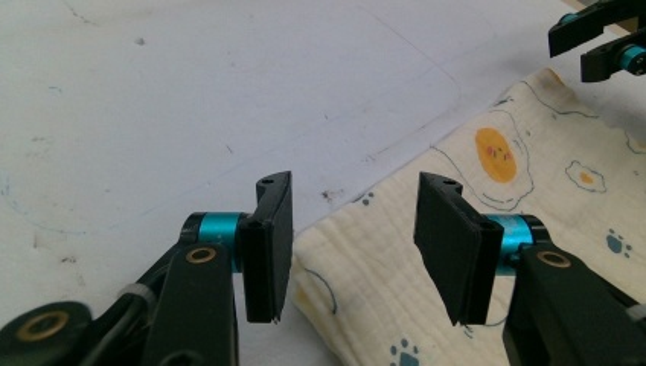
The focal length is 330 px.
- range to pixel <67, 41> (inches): 7.7
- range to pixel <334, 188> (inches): 7.0
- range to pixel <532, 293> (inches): 2.5
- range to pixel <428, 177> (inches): 4.0
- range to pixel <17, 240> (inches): 5.0
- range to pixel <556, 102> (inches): 10.7
